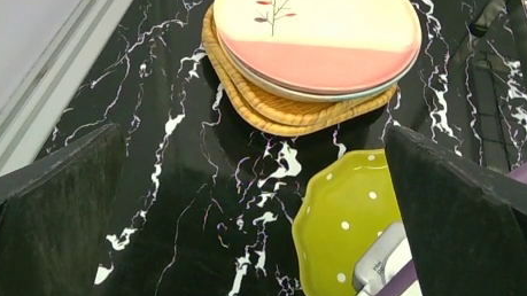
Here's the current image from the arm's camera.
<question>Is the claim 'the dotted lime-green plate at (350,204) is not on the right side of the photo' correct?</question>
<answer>No</answer>
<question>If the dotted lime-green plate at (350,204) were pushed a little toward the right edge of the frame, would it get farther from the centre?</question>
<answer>Yes</answer>
